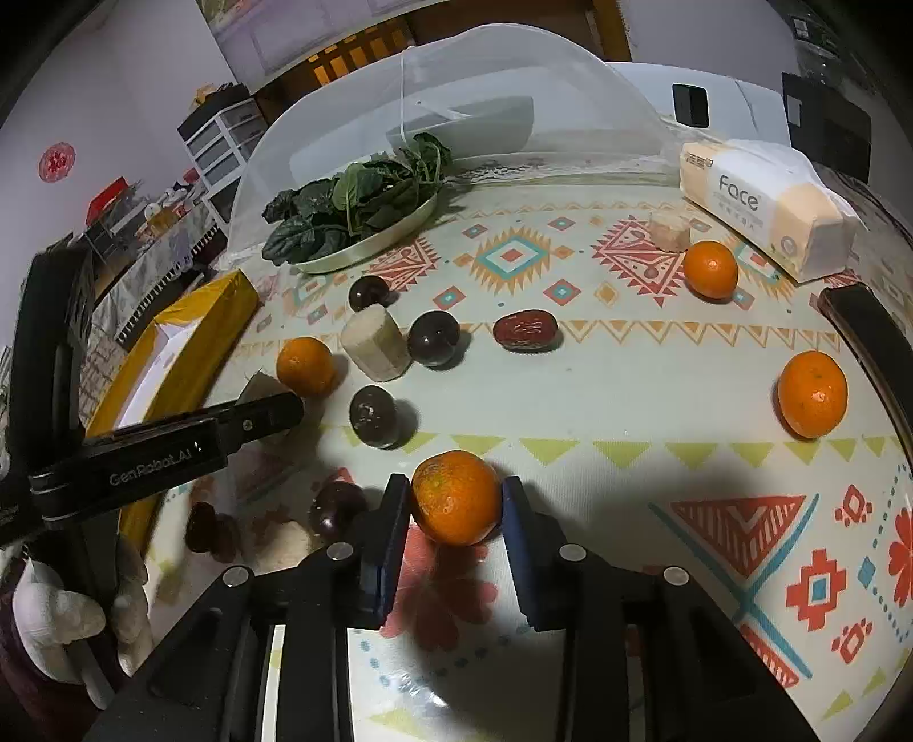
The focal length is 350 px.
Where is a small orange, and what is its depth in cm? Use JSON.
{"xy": [455, 496], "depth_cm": 10.5}
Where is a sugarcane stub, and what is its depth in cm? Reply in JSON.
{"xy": [667, 231], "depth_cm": 17.8}
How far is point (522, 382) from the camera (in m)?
0.163
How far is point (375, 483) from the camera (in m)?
0.153
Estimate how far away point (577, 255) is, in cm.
21.0
